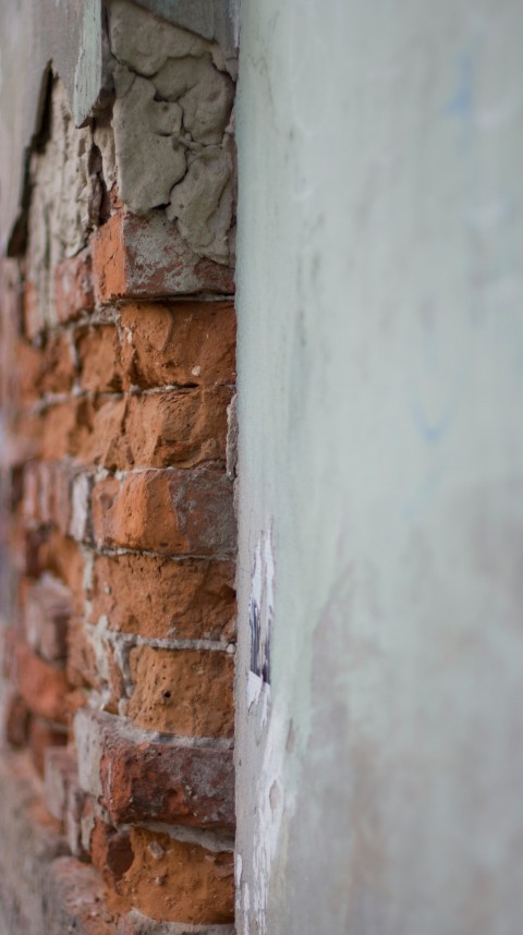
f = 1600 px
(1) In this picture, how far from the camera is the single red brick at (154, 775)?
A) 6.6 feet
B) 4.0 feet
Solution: B) 4.0 feet
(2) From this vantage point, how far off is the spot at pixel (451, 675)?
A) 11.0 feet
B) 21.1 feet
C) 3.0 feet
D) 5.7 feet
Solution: C) 3.0 feet
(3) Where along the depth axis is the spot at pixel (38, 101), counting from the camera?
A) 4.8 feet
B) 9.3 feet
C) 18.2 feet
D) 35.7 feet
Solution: A) 4.8 feet
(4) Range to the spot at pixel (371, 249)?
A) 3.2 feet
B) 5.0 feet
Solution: A) 3.2 feet
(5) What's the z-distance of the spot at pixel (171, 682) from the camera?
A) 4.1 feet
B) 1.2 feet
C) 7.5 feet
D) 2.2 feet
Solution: A) 4.1 feet
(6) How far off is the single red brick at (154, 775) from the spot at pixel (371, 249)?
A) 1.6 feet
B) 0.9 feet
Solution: A) 1.6 feet
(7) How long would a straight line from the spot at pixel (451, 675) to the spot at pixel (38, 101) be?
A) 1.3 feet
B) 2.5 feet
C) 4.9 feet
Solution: B) 2.5 feet
